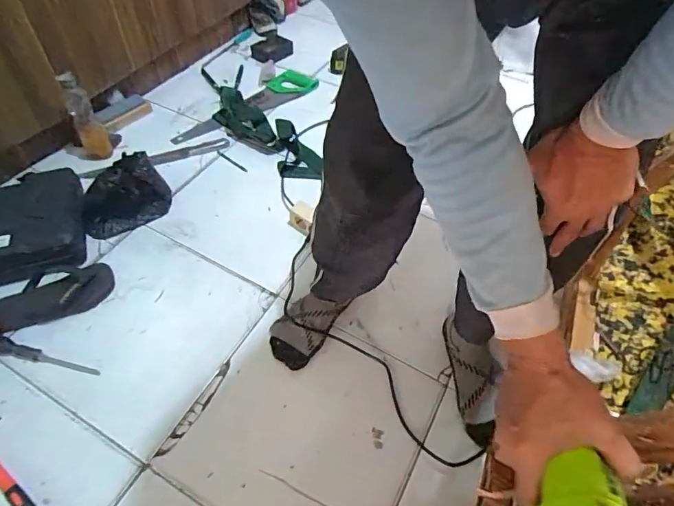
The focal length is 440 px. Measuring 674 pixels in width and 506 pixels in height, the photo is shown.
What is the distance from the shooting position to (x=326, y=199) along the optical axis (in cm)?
69.2

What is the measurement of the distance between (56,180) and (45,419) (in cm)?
57.0

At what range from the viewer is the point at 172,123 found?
4.210 ft

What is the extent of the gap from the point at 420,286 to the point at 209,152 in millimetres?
680

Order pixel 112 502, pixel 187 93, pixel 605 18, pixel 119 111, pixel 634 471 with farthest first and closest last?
pixel 187 93, pixel 119 111, pixel 112 502, pixel 605 18, pixel 634 471

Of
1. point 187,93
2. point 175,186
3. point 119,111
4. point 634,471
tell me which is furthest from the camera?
point 187,93

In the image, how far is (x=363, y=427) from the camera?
801 millimetres

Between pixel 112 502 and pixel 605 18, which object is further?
pixel 112 502

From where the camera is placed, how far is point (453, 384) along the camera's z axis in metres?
0.85

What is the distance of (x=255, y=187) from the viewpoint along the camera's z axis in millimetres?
1178

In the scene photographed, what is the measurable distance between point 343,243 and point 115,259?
538mm

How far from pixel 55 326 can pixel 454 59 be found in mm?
871

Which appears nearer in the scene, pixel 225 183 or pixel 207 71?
pixel 225 183

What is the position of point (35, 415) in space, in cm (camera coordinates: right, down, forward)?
(-52.1, 28.1, 76.0)

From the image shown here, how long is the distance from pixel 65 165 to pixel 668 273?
135.7 cm

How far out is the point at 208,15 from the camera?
148.5 cm

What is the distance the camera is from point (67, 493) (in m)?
0.70

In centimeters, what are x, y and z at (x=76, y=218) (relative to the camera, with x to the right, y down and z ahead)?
(-59.4, -7.9, 100.3)

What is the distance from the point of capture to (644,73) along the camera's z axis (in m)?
0.35

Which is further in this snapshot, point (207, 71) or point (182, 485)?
point (207, 71)

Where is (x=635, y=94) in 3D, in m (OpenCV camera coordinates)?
(0.250, -0.133, 0.368)

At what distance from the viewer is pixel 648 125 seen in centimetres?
37.9
